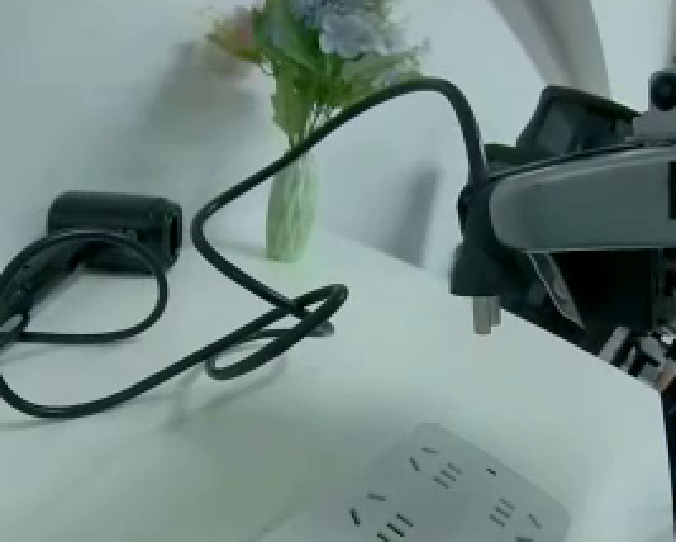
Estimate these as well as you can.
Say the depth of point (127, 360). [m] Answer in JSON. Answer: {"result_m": 0.249}
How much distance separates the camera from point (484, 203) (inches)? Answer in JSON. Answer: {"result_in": 5.0}
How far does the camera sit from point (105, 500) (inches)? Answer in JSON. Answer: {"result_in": 5.6}
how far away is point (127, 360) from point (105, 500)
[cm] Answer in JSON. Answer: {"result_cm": 11.9}
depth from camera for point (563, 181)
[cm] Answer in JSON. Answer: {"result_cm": 11.1}
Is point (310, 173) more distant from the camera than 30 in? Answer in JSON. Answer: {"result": false}
